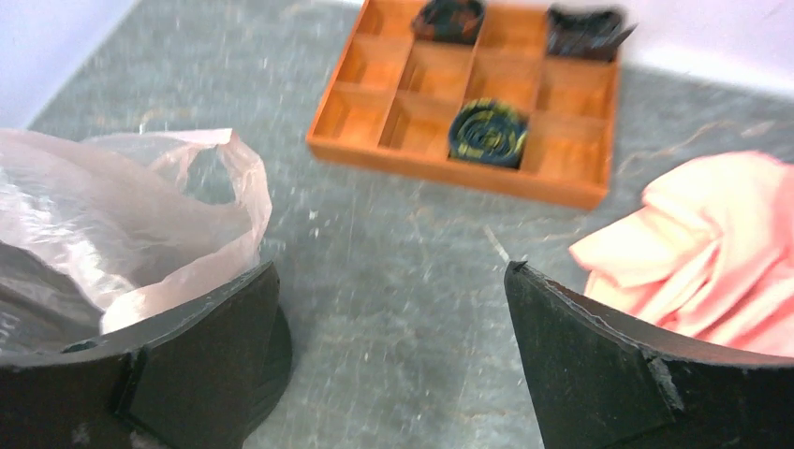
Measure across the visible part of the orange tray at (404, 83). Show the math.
Real size ≈ 34.5 cm
Opposite edges: (337, 67), (614, 118)
Size in the image = sqrt((614 - 337)^2 + (118 - 67)^2) = 282 px
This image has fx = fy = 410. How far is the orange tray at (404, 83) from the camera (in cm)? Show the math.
Depth = focal length * real size / size in the image = 410 * 34.5 / 282 = 50.2 cm
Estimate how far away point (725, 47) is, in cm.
49.2
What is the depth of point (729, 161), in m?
0.453
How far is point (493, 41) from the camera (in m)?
0.569
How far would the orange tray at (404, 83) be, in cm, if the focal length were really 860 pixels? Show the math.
Depth = focal length * real size / size in the image = 860 * 34.5 / 282 = 105.2 cm
